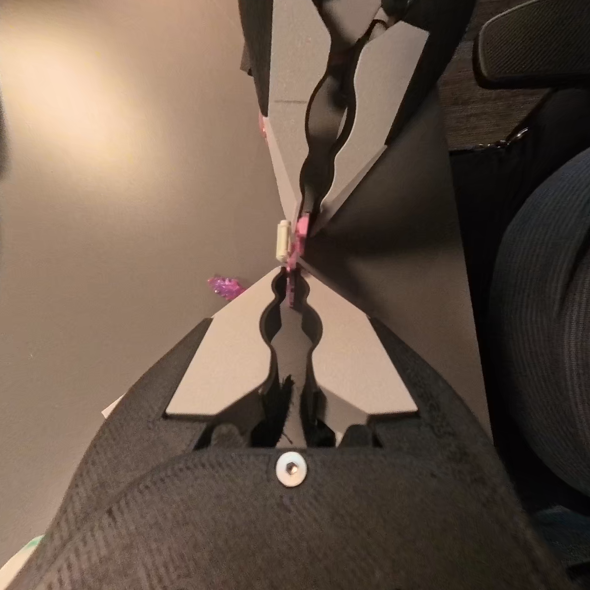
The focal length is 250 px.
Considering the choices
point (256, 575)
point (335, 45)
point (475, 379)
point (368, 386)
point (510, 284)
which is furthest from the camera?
point (510, 284)

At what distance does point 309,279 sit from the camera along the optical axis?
0.121m

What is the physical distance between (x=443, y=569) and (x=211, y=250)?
16.9 centimetres

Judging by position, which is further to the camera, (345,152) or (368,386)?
(345,152)

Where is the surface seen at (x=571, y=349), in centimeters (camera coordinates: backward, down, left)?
(-17.9, 3.9, -19.5)

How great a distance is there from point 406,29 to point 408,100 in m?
0.024

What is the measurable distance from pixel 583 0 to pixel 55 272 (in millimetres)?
531

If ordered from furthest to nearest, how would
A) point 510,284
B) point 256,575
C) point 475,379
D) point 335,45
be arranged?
point 510,284, point 475,379, point 335,45, point 256,575

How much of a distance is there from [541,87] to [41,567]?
1.508 feet

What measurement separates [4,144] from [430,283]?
0.991ft

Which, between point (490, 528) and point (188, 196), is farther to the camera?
point (188, 196)

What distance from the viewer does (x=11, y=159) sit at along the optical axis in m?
0.172

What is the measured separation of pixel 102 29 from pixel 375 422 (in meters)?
0.292

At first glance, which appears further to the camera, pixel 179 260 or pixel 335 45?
pixel 179 260

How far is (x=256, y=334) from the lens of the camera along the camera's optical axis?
0.289 feet

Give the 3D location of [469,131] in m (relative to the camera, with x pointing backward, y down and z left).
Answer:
(-0.890, -0.570, -0.607)

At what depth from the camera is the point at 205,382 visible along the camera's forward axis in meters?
0.071

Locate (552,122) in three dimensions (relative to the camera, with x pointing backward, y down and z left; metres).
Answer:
(-0.249, -0.168, -0.252)

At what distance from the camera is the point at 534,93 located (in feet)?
2.938

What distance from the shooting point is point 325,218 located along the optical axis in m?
0.154

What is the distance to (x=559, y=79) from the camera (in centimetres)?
26.1

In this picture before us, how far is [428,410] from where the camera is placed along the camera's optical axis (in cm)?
6.5

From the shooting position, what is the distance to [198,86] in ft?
0.582
